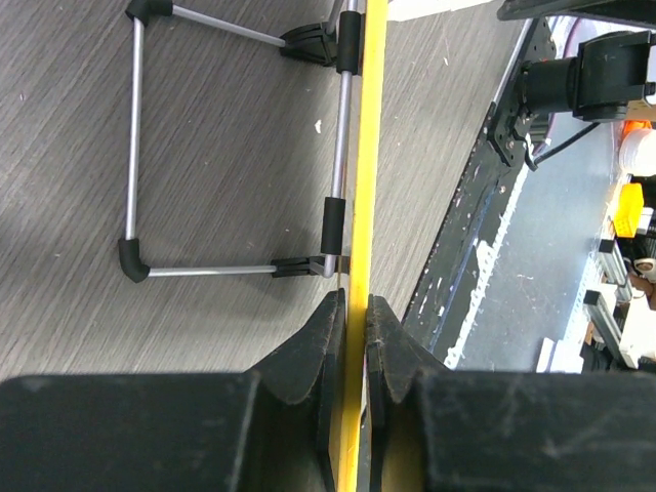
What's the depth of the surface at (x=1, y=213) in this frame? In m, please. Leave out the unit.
0.219
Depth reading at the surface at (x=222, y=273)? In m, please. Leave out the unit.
0.300
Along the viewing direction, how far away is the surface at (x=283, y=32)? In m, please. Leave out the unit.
0.308
